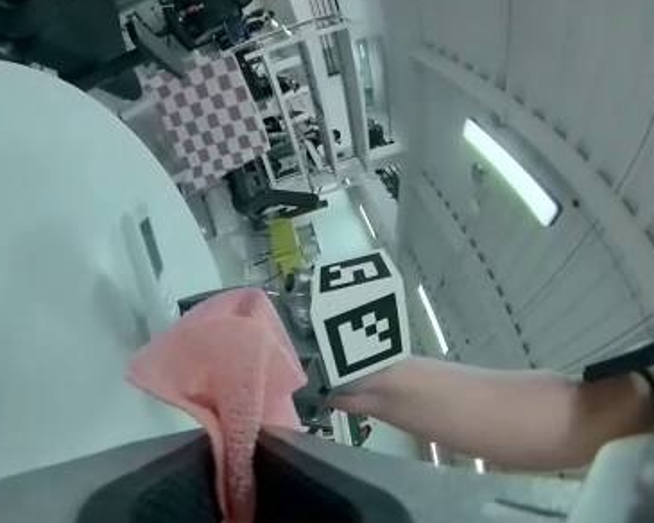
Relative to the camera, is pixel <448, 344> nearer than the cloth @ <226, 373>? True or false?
false
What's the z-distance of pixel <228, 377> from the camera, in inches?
approximately 3.4 in
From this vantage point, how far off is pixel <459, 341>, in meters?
approximately 4.749 m
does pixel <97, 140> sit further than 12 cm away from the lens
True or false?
true
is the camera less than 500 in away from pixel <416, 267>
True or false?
true
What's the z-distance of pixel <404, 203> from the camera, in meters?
approximately 4.987 m
